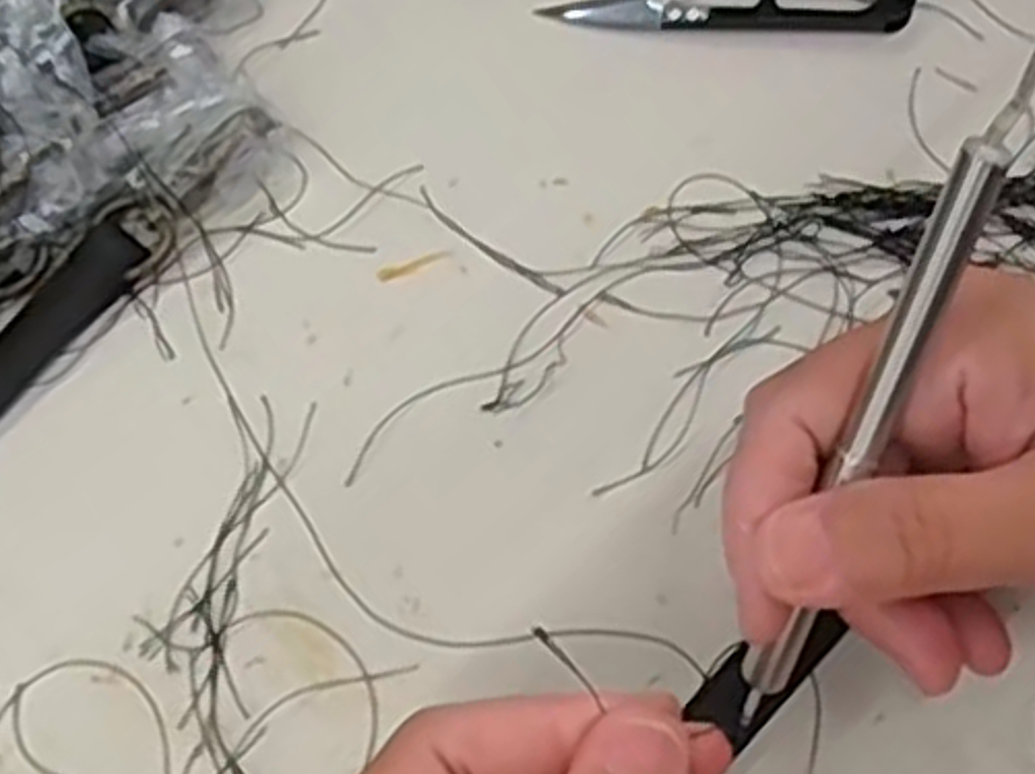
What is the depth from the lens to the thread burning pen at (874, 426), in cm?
24.0
